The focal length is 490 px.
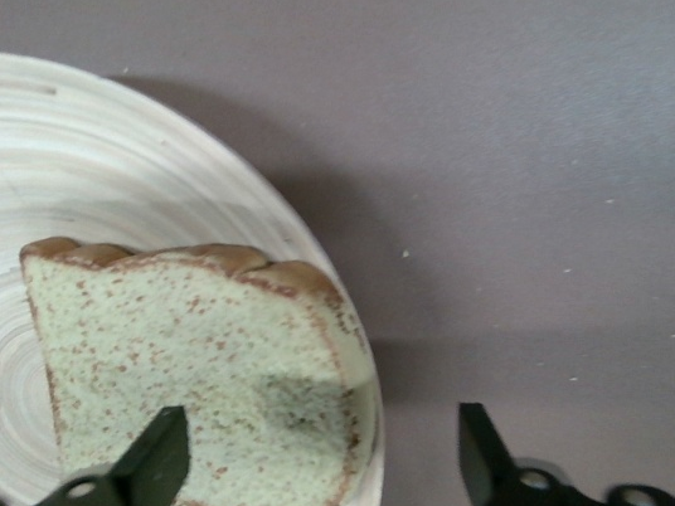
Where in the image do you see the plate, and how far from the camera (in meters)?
[77, 147], 0.197 meters

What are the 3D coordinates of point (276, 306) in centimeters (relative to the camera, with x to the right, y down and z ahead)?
(-2.1, 1.8, 16.9)

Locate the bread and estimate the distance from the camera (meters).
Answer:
(189, 363), 0.186 meters

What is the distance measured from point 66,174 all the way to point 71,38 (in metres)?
0.064

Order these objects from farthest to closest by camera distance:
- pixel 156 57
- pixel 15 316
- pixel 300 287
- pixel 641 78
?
pixel 15 316
pixel 156 57
pixel 641 78
pixel 300 287

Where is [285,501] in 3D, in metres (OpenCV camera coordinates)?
(-0.020, 0.098, 0.195)

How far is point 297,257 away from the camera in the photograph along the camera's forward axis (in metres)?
0.187

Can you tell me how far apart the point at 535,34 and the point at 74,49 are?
0.199m

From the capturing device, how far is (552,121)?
0.647ft

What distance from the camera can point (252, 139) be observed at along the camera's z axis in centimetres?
21.4

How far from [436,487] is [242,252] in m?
0.148

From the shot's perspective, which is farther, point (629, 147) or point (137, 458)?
point (629, 147)

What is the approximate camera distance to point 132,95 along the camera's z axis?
0.596 ft

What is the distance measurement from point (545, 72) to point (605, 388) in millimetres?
141

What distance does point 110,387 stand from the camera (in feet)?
0.655

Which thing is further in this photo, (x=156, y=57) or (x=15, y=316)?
(x=15, y=316)

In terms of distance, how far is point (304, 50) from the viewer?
0.671 feet

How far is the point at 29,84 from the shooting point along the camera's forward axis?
18.5 centimetres

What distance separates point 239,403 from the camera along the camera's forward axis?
0.187m
